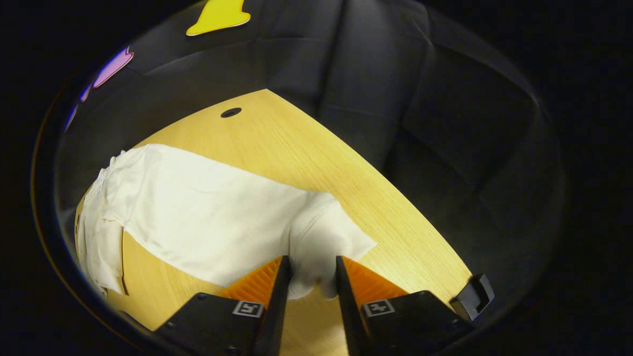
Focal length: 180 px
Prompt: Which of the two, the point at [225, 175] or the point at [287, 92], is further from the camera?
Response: the point at [287, 92]

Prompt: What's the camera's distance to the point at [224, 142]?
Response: 283 millimetres

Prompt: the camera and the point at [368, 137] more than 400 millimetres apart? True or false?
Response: true

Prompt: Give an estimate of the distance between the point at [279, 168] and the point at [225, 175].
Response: 78 millimetres

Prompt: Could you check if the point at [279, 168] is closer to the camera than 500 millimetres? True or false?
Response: true

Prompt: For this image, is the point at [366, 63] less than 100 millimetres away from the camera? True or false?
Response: false

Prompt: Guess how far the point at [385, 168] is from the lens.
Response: 621 millimetres

